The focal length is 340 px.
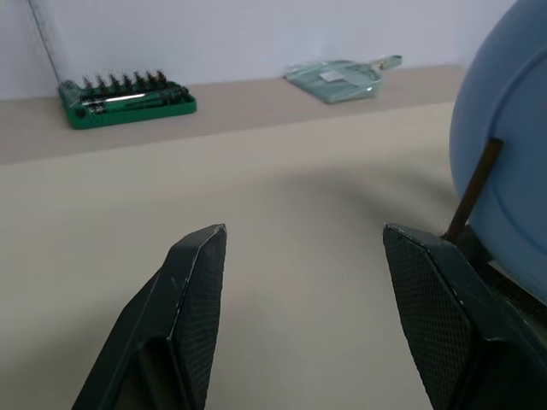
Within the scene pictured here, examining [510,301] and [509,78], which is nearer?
[509,78]

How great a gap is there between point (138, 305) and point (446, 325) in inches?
2.35

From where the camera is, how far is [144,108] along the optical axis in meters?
0.417

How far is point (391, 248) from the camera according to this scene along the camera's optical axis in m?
0.098

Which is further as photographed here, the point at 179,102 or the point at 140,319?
the point at 179,102

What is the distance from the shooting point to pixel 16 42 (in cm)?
40.6

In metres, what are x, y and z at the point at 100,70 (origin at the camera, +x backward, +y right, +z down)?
(-0.464, -0.239, -0.189)

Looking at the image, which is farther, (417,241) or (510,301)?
(510,301)

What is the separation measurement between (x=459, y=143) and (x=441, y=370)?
16.5 cm

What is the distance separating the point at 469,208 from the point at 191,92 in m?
0.427

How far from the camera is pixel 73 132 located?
376mm

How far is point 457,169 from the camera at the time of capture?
0.662 ft

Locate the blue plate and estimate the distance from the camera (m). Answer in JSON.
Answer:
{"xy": [508, 147], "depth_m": 0.169}

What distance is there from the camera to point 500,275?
0.205m

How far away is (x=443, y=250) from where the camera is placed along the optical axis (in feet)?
0.245

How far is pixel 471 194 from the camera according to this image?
7.33 inches

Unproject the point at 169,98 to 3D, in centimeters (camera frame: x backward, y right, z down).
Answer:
(-43.3, -13.3, -13.9)
